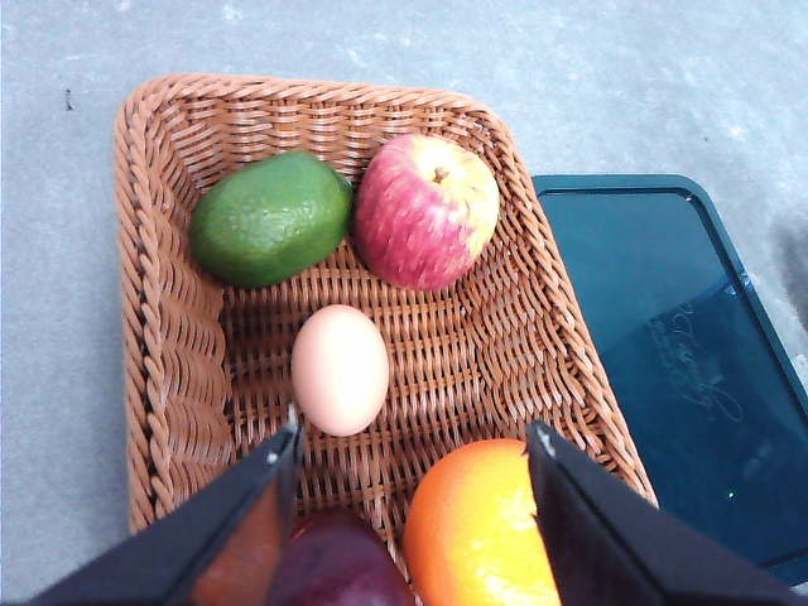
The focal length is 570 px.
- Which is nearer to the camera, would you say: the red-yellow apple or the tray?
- The red-yellow apple
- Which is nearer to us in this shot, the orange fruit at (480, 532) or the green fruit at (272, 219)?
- The orange fruit
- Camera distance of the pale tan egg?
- Around 24.3 cm
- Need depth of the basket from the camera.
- Around 22.1 cm
